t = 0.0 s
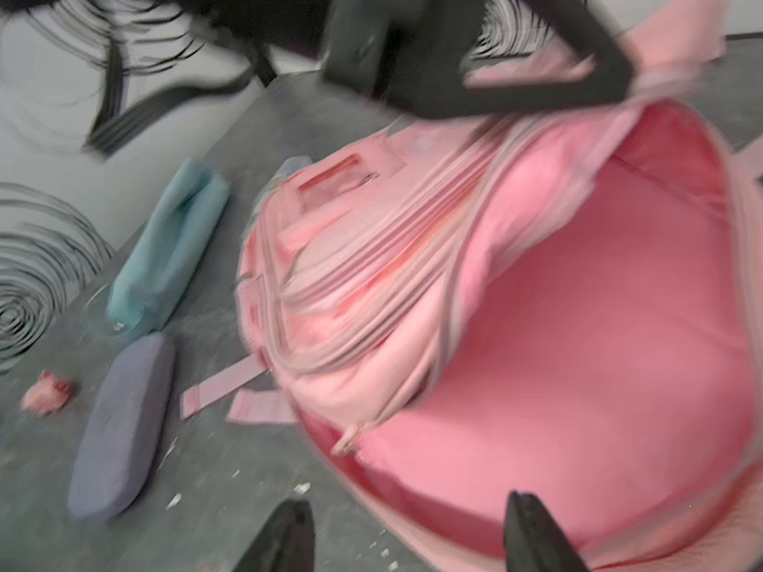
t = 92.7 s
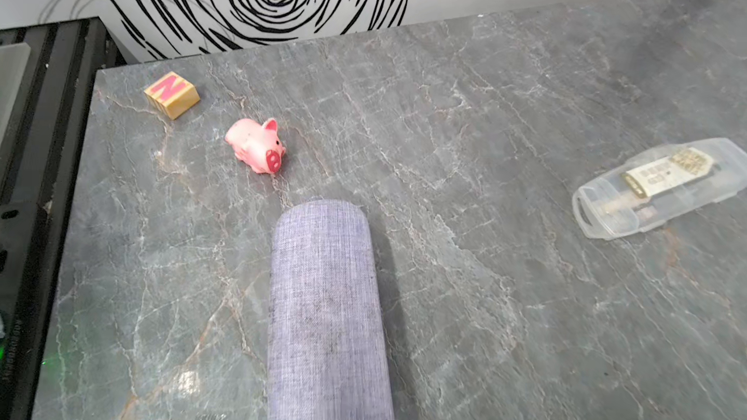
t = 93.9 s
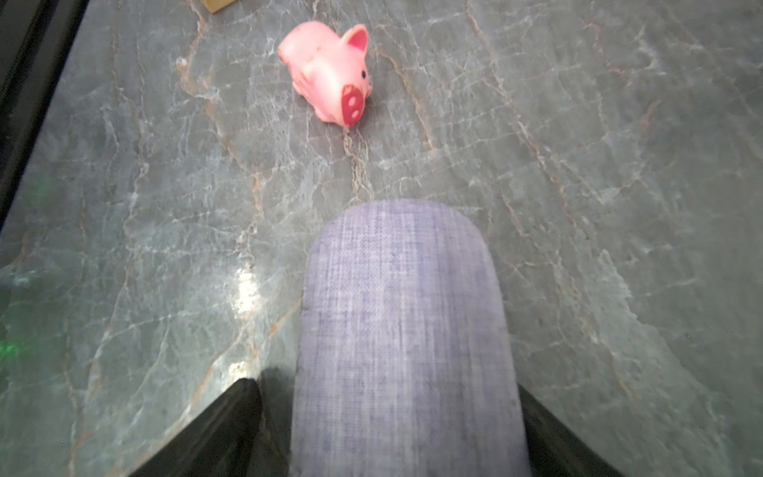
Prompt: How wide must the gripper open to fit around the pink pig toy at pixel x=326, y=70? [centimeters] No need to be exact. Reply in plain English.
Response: The estimated width of the pink pig toy at pixel x=326, y=70 is 3 cm.

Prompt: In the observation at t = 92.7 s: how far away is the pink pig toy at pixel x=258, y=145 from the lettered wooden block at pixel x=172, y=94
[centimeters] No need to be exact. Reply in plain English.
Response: The distance of the lettered wooden block at pixel x=172, y=94 from the pink pig toy at pixel x=258, y=145 is about 11 cm.

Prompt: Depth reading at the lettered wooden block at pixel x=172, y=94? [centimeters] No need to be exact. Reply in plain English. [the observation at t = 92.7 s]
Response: The scene depth at the lettered wooden block at pixel x=172, y=94 is 29 cm.

